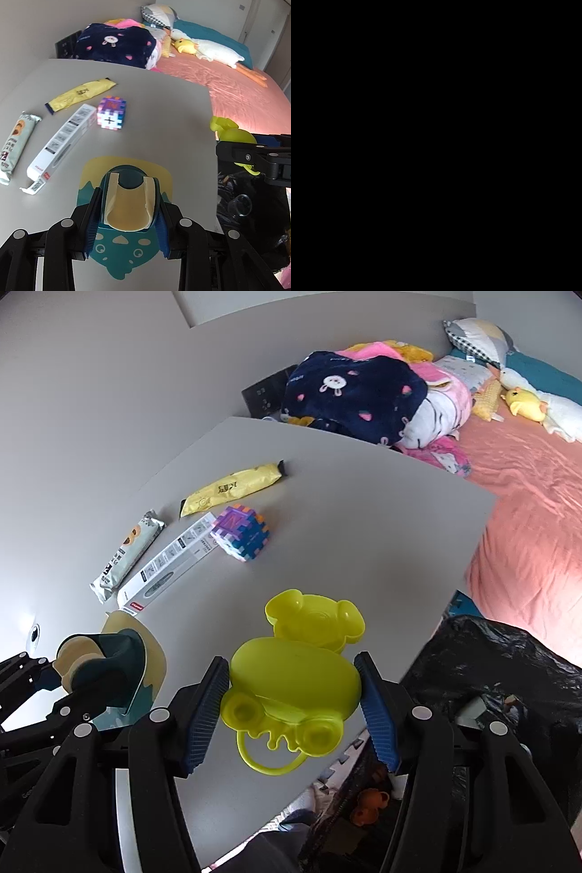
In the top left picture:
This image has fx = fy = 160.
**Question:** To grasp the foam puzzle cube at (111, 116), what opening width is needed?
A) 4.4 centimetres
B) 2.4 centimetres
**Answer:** A) 4.4 centimetres

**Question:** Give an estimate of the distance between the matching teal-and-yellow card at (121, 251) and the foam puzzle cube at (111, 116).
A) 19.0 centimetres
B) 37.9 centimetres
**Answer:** A) 19.0 centimetres

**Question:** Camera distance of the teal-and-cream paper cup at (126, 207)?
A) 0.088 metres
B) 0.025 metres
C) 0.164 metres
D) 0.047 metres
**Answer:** A) 0.088 metres

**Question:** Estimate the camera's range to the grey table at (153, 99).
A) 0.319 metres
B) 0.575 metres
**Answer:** A) 0.319 metres

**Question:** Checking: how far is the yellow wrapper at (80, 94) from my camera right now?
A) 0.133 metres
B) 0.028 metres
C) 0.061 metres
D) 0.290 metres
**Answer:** D) 0.290 metres

